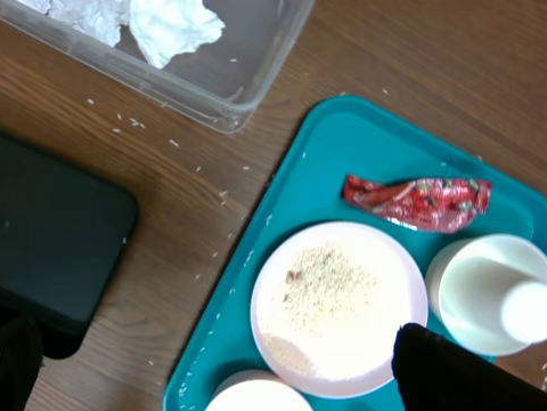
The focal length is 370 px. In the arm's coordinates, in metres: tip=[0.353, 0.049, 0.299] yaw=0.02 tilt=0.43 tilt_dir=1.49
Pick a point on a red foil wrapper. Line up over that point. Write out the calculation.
Red foil wrapper: pixel (429, 204)
Spot straight below the gripper: (205, 229)
Gap right in the image ≈ 0.225 m
Gap up in the image ≈ 0.030 m
Image right, in the arm's axes = (cos(yaw), sin(yaw)) = (cos(0.02), sin(0.02)) = (1.000, 0.020)
Image up, in the arm's axes = (-sin(yaw), cos(yaw)) = (-0.020, 1.000)
Move = gap right × image right + gap up × image up = 0.225 × (1.000, 0.020) + 0.030 × (-0.020, 1.000) = (0.224, 0.035) m
New position = tip + move = (0.353, 0.049) + (0.224, 0.035) = (0.577, 0.084) m
Distance to move = √(0.224² + 0.035²) = 0.227 m
Lined up to begin with (within 0.02 m)? 0.227 ≥ 0.02, so no
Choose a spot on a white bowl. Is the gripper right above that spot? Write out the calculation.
White bowl: pixel (495, 298)
Spot straight below the gripper: (205, 229)
Gap right in the image ≈ 0.258 m
Gap up in the image ≈ -0.052 m
Image right, in the arm's axes = (cos(yaw), sin(yaw)) = (cos(0.02), sin(0.02)) = (1.000, 0.020)
Image up, in the arm's axes = (-sin(yaw), cos(yaw)) = (-0.020, 1.000)
Move = gap right × image right + gap up × image up = 0.258 × (1.000, 0.020) + (-0.052) × (-0.020, 1.000) = (0.259, -0.047) m
New position = tip + move = (0.353, 0.049) + (0.259, -0.047) = (0.612, 0.002) m
Distance to move = √(0.259² + (-0.047)²) = 0.263 m
Lined up (within 0.02 m)? 0.263 ≥ 0.02, so no
